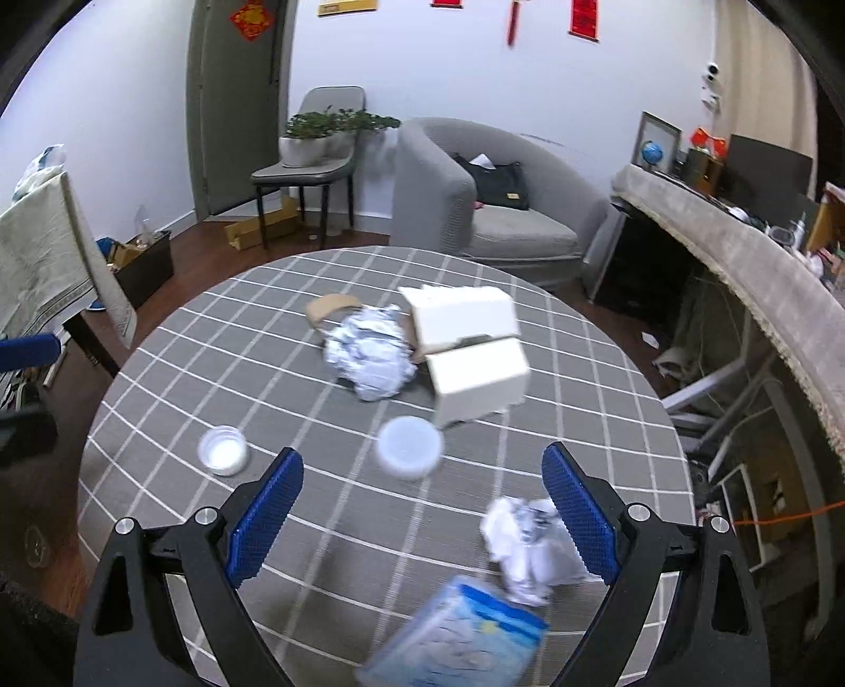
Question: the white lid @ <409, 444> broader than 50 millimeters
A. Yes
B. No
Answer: B. No

